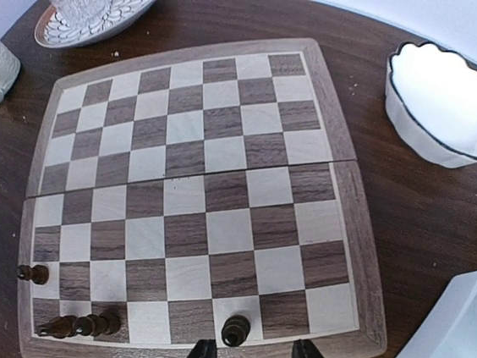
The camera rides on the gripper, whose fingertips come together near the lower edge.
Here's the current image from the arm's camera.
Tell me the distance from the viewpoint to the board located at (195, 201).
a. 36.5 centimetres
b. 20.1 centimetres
b. 20.1 centimetres

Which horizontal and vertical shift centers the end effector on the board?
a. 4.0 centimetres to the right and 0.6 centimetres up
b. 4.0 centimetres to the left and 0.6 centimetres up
b. 4.0 centimetres to the left and 0.6 centimetres up

